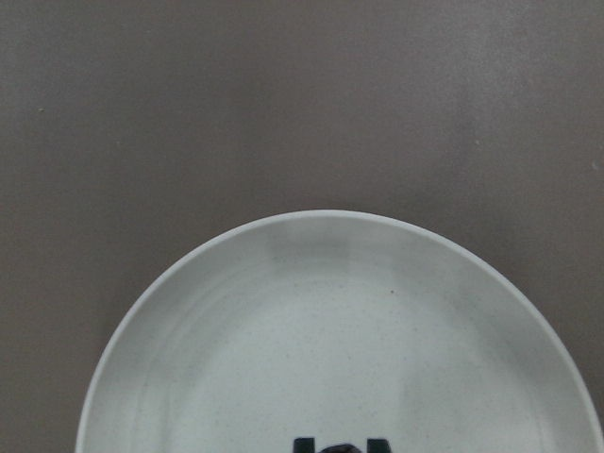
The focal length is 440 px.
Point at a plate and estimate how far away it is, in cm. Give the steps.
Pixel: (334, 327)
Opposite edges: (116, 331), (553, 331)
Size in pixels = 553 - 116 = 437 px
True size ~ 18.6 cm
Distance = focal length * true size / size in pixels = 440 * 18.6 / 437 = 18.7 cm
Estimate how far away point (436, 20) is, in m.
0.224
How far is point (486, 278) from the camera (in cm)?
18.4
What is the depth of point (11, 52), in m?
0.258
